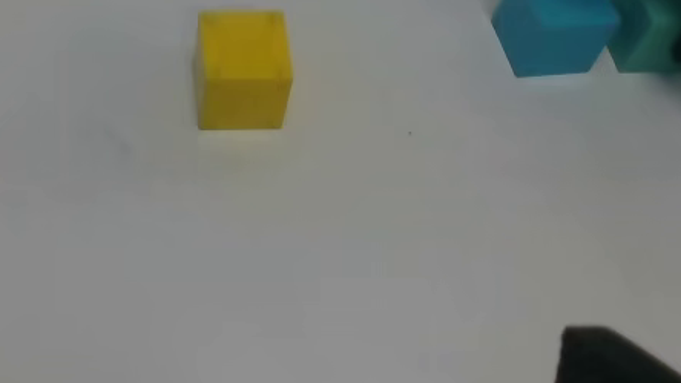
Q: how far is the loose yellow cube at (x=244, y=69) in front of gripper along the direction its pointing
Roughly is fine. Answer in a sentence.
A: Only counting the approach direction, the loose yellow cube at (x=244, y=69) is forward of the fingertip plane by 0.29m.
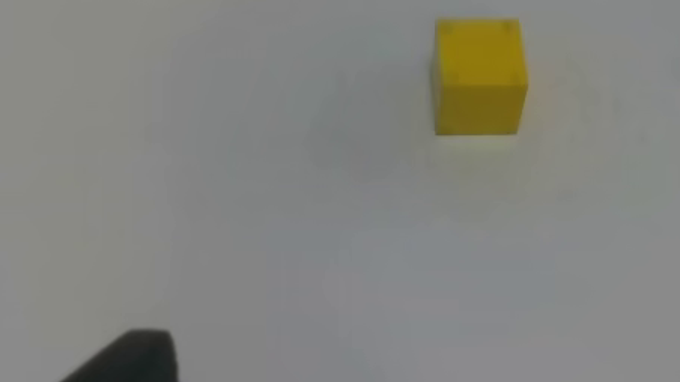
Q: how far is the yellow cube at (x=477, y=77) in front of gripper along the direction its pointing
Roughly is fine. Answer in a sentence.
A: Only counting the approach direction, the yellow cube at (x=477, y=77) is forward of the fingertip plane by 0.29m.
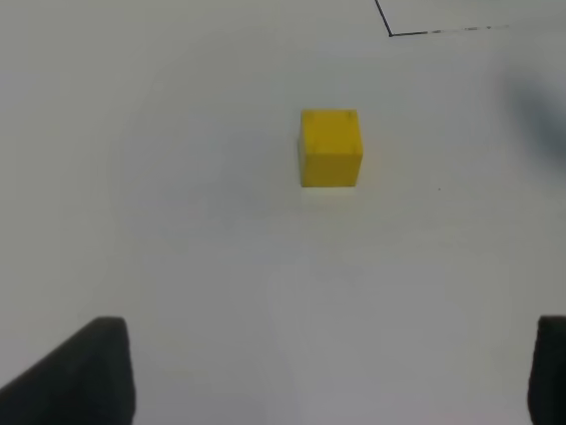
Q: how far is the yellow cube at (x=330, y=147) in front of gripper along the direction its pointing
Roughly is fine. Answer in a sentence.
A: Only counting the approach direction, the yellow cube at (x=330, y=147) is forward of the fingertip plane by 0.29m.
